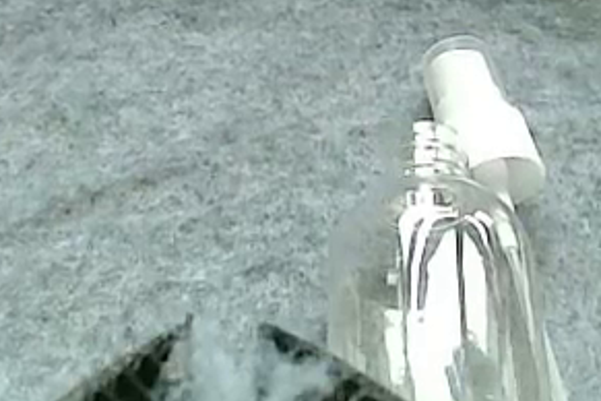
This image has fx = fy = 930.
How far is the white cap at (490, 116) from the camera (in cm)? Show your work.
Actual size ≈ 1.8 cm
Edges: (457, 136), (511, 104)
Size in the image = √((511 − 457)² + (136 − 104)²) = 63 px
Distance from the camera = focal length × actual size / size in the image = 930 × 1.8 / 63 = 26.6 cm
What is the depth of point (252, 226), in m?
0.233
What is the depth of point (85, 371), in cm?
20.4
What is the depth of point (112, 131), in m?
0.247
